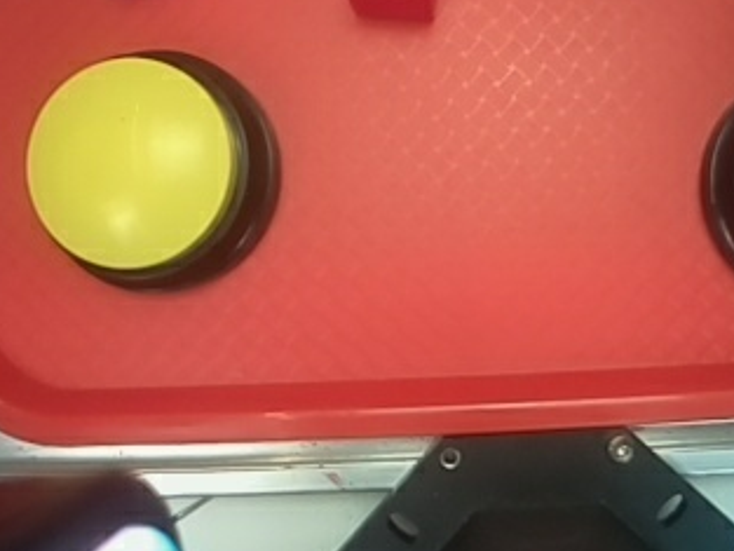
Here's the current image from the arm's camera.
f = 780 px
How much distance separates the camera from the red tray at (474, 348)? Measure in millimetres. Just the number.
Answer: 291
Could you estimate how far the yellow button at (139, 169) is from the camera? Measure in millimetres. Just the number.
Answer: 276
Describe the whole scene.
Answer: A red tray with a textured surface fills most of the view, with a round yellow button on a black base at the left. Part of a red object shows at the top edge and part of a dark round object at the right edge. Below the tray are a silvery metal rail and a black bracket with screws.
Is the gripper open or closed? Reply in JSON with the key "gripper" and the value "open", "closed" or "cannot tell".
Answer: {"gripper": "cannot tell"}
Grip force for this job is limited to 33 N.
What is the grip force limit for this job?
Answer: 33 N
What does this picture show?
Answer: It shows a red tray seen from above, holding a large yellow push button with a black base.
